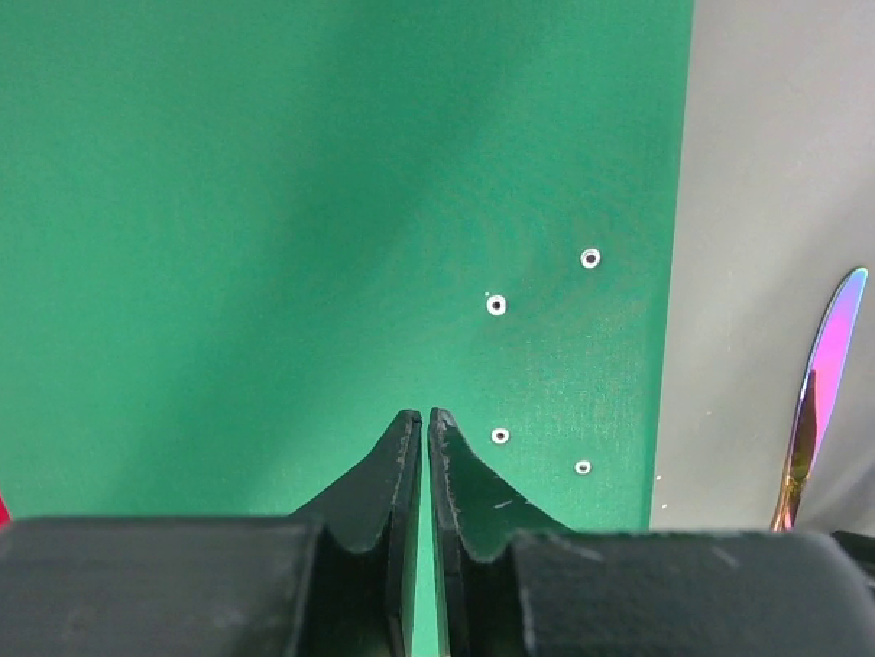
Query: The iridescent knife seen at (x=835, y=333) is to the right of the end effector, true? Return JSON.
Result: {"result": true}
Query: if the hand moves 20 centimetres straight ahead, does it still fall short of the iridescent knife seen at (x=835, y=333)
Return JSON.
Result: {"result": false}
